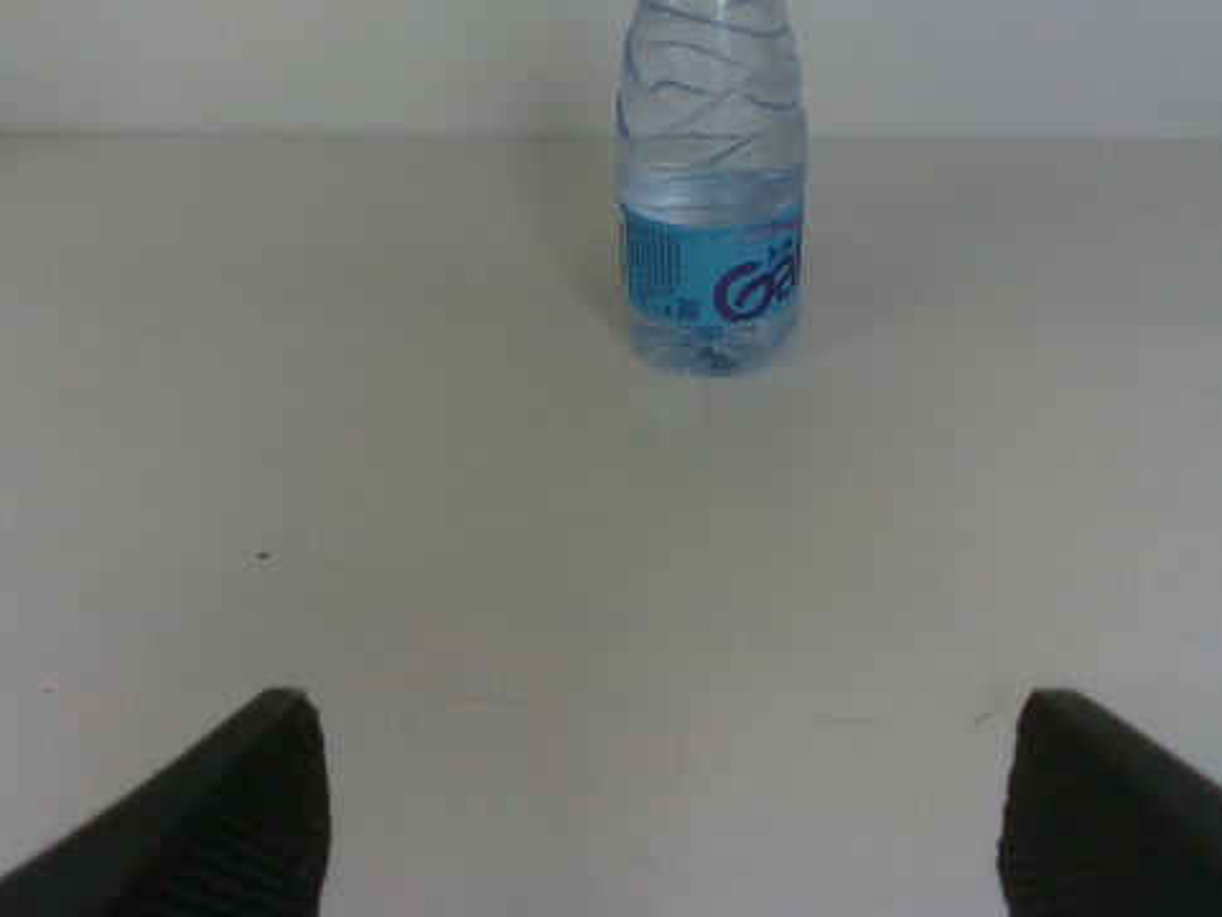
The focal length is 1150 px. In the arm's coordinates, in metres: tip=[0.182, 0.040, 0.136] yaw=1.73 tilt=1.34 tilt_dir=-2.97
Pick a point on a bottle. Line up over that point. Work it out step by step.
Bottle: at (714, 118)
Where the gripper would land: below the image
Error right in the image: about 0.024 m
Error up in the image: about 0.295 m
Image right, in the arm's axes = (cos(yaw), sin(yaw)) = (cos(1.73), sin(1.73)) = (-0.159, 0.987)
Image up, in the arm's axes = (-sin(yaw), cos(yaw)) = (-0.987, -0.159)
Move = error right * image right + error up * image up = 0.024 * (-0.159, 0.987) + 0.295 * (-0.987, -0.159) = (-0.295, -0.023) m
New position = tip + move = (0.182, 0.040) + (-0.295, -0.023) = (-0.113, 0.017) m
Distance to move = sqrt((-0.295)^2 + (-0.023)^2) = 0.296 m
Lined up before the move (within 0.02 m)? 0.296 >= 0.02, so no
